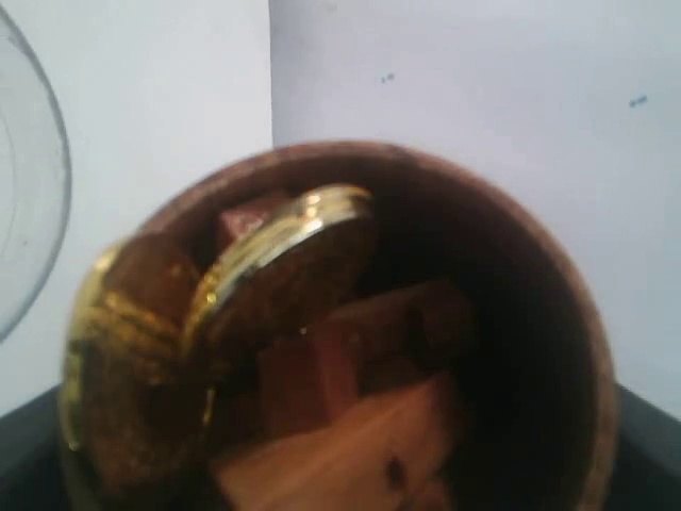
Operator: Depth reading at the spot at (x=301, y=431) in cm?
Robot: 7.3 cm.
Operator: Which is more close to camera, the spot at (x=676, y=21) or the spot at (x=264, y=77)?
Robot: The spot at (x=676, y=21).
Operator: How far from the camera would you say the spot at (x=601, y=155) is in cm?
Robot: 37.2 cm.
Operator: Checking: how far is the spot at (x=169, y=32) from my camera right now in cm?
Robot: 33.7 cm.
